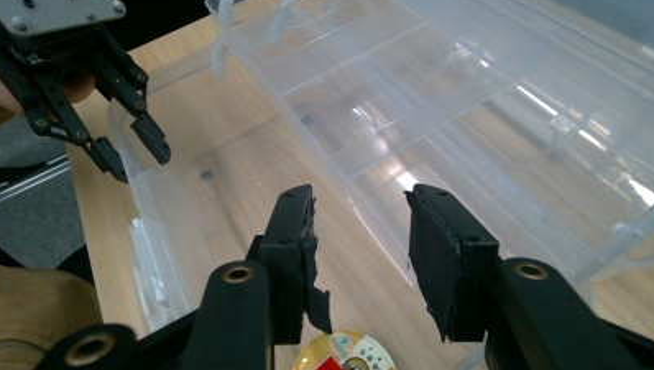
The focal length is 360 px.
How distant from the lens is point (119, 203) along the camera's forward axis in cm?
36.5

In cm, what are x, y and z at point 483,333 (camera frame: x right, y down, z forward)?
(3.3, 3.2, 7.5)

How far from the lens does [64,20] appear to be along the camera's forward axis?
20.6 centimetres

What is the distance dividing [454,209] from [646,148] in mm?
340

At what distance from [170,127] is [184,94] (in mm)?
54

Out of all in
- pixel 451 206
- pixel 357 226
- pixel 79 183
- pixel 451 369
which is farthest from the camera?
pixel 79 183

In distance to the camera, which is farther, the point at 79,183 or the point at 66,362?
the point at 79,183

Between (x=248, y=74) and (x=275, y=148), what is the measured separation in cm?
13.2

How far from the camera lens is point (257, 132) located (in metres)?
0.391

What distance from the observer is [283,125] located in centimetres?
39.2

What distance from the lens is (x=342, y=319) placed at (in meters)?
0.271

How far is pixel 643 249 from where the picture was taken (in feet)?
0.878

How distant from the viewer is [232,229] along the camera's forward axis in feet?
1.078

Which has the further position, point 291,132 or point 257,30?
point 291,132

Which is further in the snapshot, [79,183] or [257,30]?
[79,183]

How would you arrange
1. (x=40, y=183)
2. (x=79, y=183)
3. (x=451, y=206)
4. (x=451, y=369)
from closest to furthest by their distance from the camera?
(x=451, y=206) < (x=451, y=369) < (x=79, y=183) < (x=40, y=183)

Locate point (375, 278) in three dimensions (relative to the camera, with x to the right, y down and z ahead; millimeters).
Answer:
(39, 75, 285)

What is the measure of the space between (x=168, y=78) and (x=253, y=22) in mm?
88

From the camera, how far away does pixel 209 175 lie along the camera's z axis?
0.367 m

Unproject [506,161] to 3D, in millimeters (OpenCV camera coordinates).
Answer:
(165, -21, 323)

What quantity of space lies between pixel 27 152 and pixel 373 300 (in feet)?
4.970

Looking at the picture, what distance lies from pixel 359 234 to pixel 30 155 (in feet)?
4.778

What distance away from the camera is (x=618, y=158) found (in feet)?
1.011
